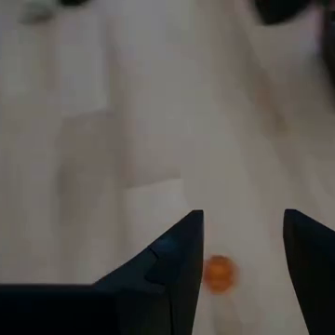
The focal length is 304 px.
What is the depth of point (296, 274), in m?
0.09
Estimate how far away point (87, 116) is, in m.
0.26
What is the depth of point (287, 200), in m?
0.22
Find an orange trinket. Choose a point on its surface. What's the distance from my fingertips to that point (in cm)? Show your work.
Where the fingertips would meet: at (243, 219), depth ~ 10.9 cm
Orange trinket: at (219, 273), depth ~ 19.6 cm
Ahead = object depth - fingertip depth = 19.6 - 10.9 = 8.7 cm
Right of the fingertips ~ -0.7 cm
Down from the fingertips ~ 5.0 cm
Total distance = sqrt(ahead**2 + right**2 + down**2) = sqrt(8.7**2 + (-0.7)**2 + 5.0**2) = 10.1 cm
